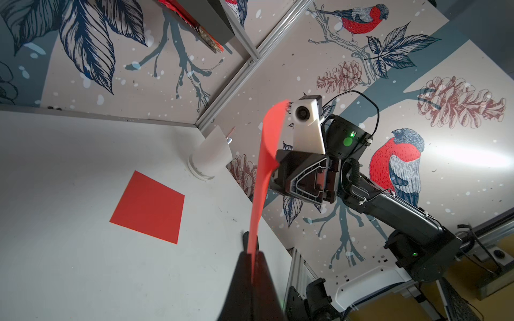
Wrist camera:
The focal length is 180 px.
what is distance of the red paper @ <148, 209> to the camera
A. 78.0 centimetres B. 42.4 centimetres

B

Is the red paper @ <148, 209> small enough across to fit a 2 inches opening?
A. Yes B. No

B

